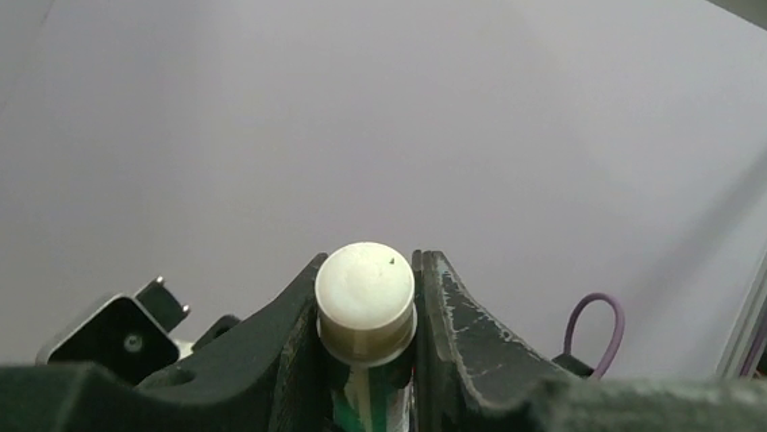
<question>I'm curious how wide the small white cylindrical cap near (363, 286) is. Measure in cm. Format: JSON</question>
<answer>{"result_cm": 1.7}</answer>
